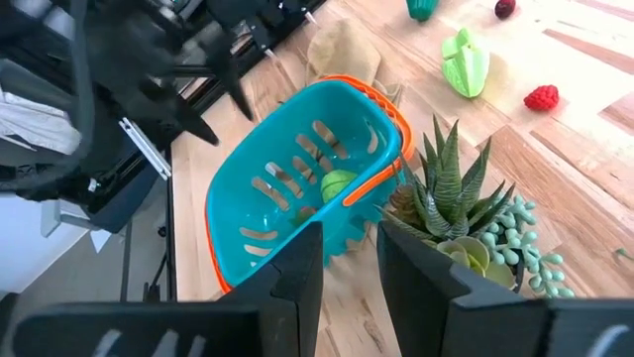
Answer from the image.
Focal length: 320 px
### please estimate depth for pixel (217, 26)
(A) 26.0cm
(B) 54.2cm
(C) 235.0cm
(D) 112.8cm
(A)

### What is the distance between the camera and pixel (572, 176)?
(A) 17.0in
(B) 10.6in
(B)

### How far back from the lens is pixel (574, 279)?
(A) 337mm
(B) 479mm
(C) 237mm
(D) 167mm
(C)

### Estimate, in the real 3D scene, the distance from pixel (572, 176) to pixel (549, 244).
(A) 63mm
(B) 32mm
(A)

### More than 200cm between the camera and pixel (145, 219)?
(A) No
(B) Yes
(B)

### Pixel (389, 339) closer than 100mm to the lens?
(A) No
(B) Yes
(A)

